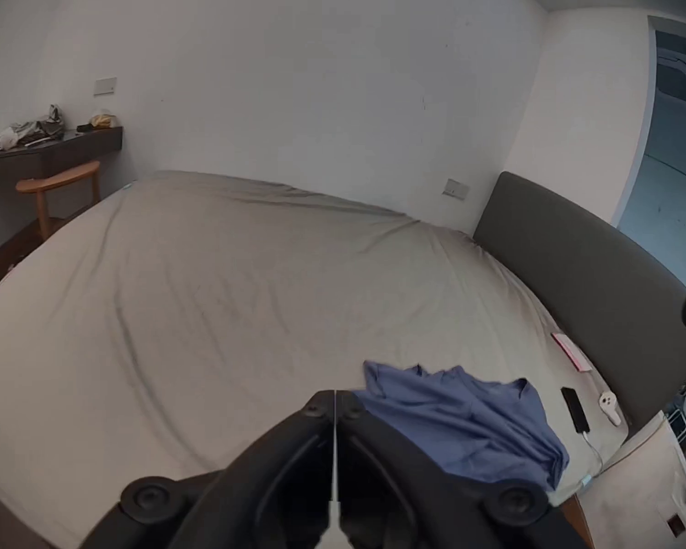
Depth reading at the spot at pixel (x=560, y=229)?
95.3 centimeters

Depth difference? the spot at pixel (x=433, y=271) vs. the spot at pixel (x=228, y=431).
64.8 centimeters

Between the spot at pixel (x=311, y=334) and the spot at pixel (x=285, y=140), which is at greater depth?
the spot at pixel (x=285, y=140)

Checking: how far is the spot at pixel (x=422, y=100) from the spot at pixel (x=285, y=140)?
75.9 centimeters

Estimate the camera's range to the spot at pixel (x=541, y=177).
112.2 centimeters

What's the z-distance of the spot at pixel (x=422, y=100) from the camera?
115.3 centimeters

